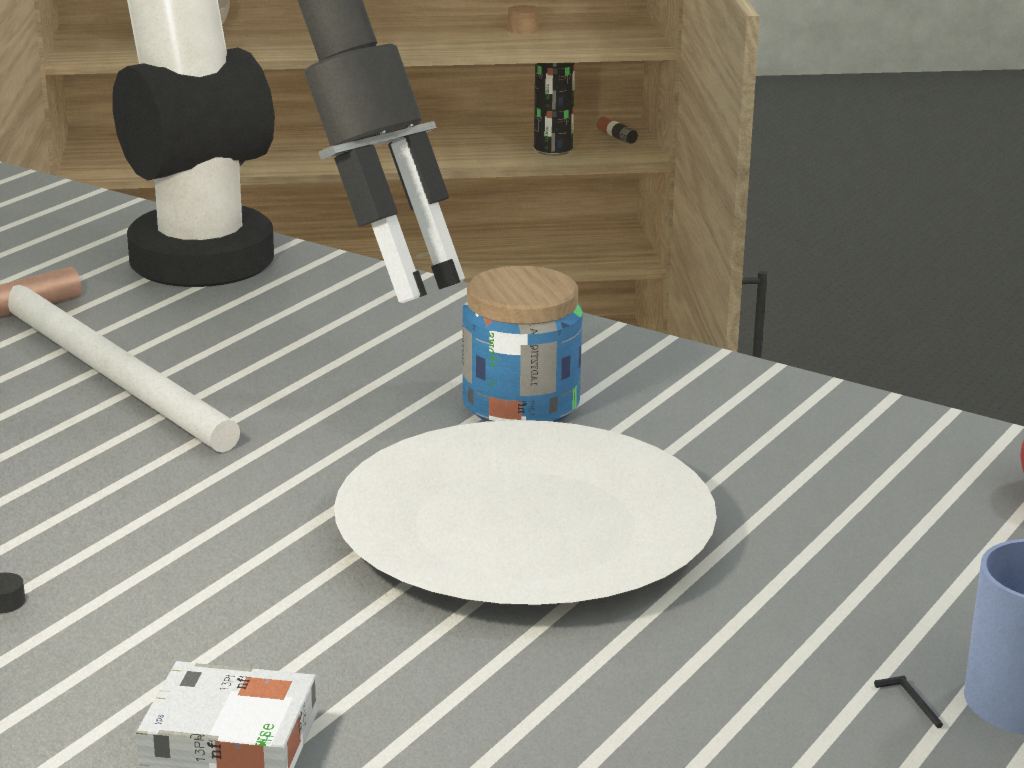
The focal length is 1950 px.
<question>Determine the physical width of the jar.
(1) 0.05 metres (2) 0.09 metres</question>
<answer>(2) 0.09 metres</answer>
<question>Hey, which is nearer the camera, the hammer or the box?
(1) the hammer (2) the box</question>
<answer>(2) the box</answer>
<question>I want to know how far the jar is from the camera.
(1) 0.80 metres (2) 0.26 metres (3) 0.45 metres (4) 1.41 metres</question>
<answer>(4) 1.41 metres</answer>
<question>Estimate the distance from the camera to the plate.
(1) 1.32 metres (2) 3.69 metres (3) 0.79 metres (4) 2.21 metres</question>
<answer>(1) 1.32 metres</answer>
